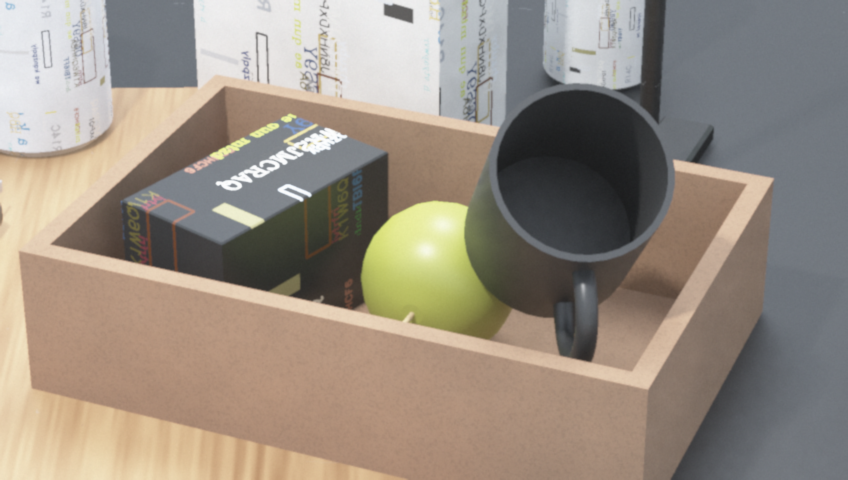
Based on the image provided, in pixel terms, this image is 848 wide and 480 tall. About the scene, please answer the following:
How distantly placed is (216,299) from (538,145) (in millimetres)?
166

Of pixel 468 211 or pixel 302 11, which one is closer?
pixel 468 211

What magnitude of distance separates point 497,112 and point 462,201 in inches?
5.49

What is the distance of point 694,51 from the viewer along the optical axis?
1.445m

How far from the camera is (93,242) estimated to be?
3.699ft

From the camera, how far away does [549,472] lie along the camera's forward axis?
102.4 centimetres

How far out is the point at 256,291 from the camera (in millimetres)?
1051

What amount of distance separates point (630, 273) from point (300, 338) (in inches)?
8.54

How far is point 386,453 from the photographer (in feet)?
3.459

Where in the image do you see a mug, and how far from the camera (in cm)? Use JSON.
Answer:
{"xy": [568, 200], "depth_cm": 110.5}

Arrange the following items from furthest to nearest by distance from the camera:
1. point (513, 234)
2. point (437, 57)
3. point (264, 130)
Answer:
point (437, 57), point (264, 130), point (513, 234)

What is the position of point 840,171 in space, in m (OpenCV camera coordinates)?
(0.230, -0.038, 1.311)

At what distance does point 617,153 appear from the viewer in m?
1.075

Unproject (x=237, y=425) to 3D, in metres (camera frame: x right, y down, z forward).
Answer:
(-0.085, 0.084, 1.080)

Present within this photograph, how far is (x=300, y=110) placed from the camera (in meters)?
1.220

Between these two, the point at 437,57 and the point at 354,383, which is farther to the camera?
the point at 437,57

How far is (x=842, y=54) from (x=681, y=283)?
320 mm

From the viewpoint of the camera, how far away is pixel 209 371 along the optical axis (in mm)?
1072
